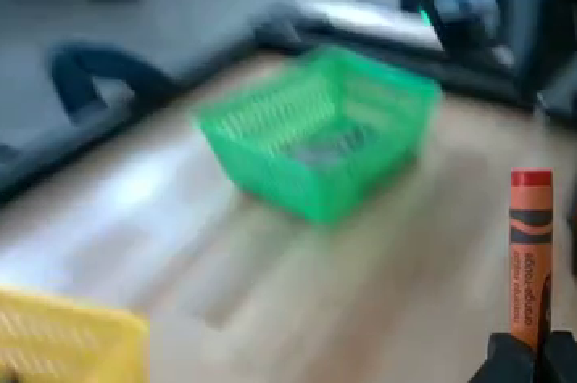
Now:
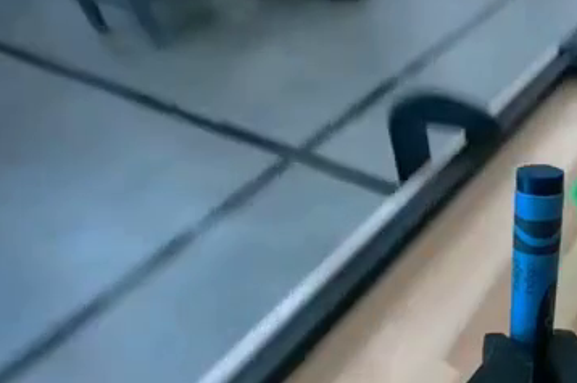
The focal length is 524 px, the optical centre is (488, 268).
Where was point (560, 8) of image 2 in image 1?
hidden
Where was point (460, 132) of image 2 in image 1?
[123, 85]
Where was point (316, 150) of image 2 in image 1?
hidden
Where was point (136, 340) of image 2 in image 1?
out of view
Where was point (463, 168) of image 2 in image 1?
[126, 115]
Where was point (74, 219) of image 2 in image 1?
out of view
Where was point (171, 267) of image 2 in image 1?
out of view
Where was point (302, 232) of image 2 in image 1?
hidden
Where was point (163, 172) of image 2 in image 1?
out of view
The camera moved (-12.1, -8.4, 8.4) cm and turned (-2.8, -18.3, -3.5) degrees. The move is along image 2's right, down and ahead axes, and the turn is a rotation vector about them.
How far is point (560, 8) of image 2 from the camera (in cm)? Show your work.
Match in image 1: hidden, so can't triangulate
Depth ≈ 271.5 cm
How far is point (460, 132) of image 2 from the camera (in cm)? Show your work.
Match in image 1: (123, 85)
Lens distortion: too large to triangulate
Depth ≈ 42.1 cm
